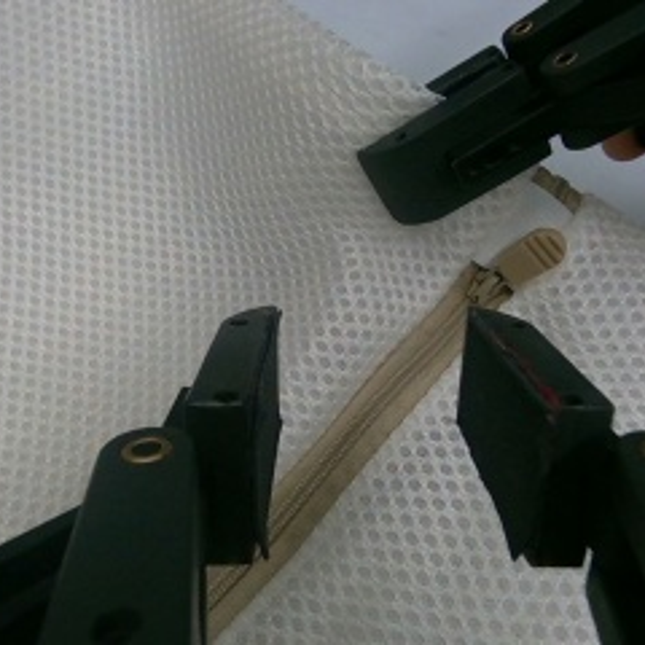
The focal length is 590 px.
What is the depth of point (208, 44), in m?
0.187
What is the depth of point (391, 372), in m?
0.158
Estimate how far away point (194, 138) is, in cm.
19.0
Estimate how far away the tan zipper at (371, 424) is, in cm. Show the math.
Physical size ≈ 1.3 cm
Edges: (348, 403), (386, 437)
Apparent size = √((386 − 348)² + (437 − 403)²) = 51 px
Distance = focal length × physical size ÷ apparent size = 590 × 1.3 ÷ 51 = 15.0 cm
